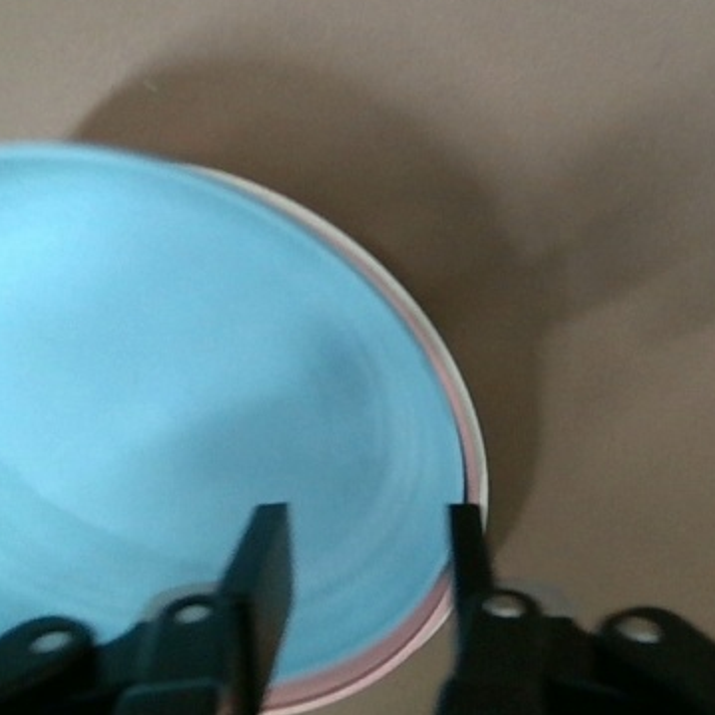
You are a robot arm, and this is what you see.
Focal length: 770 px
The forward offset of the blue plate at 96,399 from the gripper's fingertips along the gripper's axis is 7.4 centimeters.
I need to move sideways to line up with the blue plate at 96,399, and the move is 8.8 centimeters left.
